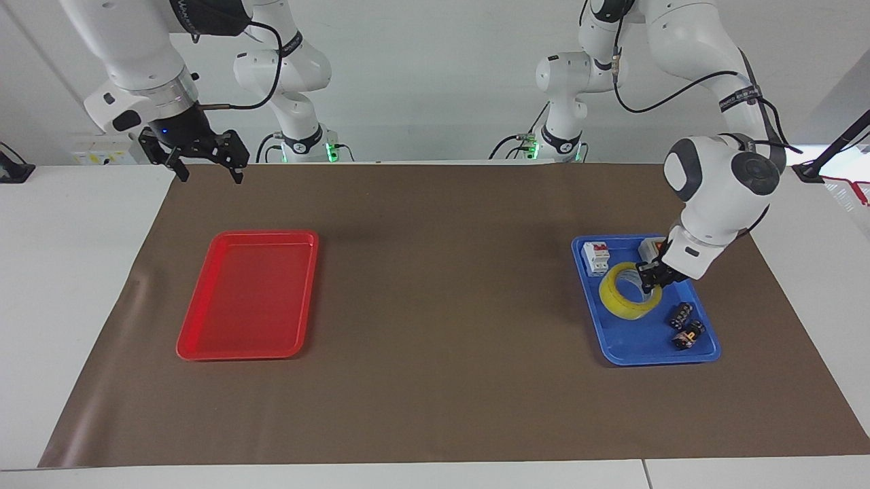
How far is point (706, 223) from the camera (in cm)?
65.4
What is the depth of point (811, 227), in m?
1.14
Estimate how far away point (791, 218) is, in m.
1.16
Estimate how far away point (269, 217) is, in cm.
111.1
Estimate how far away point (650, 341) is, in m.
0.93
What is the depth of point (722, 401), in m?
0.86
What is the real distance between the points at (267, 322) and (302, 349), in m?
0.11
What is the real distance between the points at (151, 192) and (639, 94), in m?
1.88
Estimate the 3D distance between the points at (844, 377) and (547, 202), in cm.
74.8
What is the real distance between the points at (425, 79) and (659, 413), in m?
1.43
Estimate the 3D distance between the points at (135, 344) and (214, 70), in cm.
118.2
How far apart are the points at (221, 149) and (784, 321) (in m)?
1.24
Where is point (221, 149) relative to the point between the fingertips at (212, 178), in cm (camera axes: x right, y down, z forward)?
4.2, -3.9, -4.9
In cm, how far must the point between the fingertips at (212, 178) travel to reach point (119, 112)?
20.9
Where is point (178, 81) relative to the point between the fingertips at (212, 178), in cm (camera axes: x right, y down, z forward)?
5.3, -9.6, -18.2
